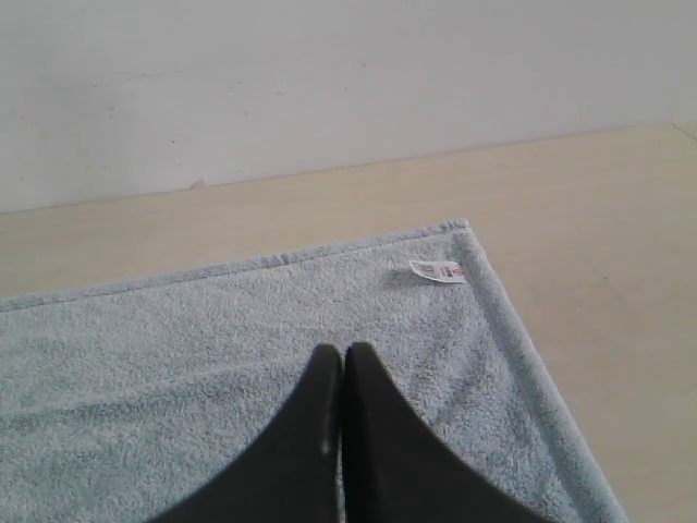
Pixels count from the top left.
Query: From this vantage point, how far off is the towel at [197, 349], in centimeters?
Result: 41.9 cm.
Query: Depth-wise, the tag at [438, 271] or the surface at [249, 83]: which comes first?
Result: The tag at [438, 271].
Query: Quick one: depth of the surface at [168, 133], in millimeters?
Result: 671 mm.
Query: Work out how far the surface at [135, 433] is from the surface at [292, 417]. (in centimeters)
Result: 31.8 cm.
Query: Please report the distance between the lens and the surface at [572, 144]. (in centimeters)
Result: 65.3 cm.
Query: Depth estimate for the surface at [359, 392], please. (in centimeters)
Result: 9.3 cm.
